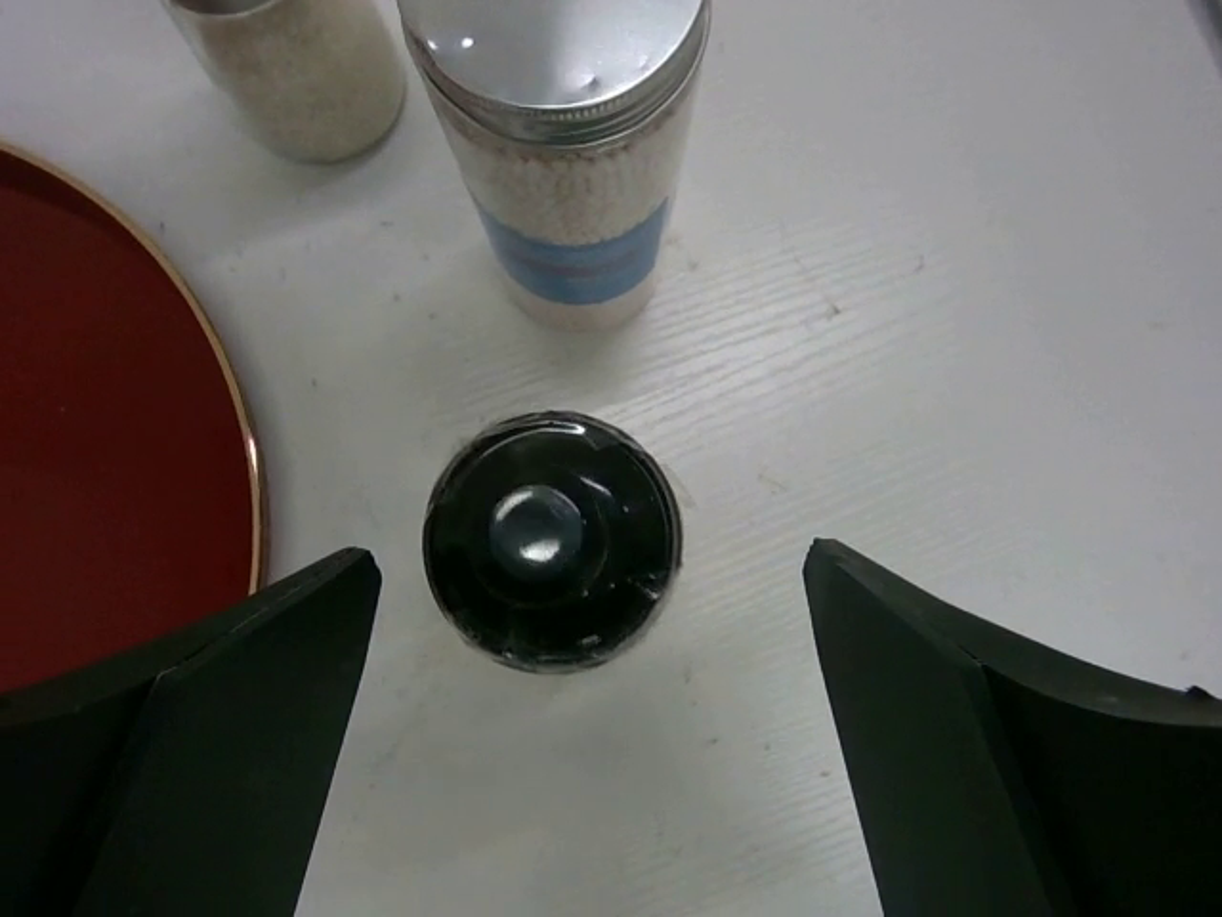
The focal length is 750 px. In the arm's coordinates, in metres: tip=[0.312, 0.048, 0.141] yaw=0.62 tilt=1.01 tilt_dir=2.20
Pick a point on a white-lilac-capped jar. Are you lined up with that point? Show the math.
White-lilac-capped jar: pixel (562, 96)
Going straight down, the gripper lands at: (591, 562)
Offset right in the picture ≈ -0.002 m
Offset up in the picture ≈ 0.083 m
Picture right, in the arm's axes = (cos(yaw), sin(yaw)) = (cos(0.62), sin(0.62)) = (0.814, 0.581)
Picture up, in the arm's axes = (-sin(yaw), cos(yaw)) = (-0.581, 0.814)
Move = offset right × picture right + offset up × picture up = -0.002 × (0.814, 0.581) + 0.083 × (-0.581, 0.814) = (-0.050, 0.066) m
Target = tip + move = (0.312, 0.048) + (-0.050, 0.066) = (0.262, 0.114) m
Distance to move = √((-0.050)² + 0.066²) = 0.083 m
Lined up (within 0.02 m)? 0.083 ≥ 0.02, so no
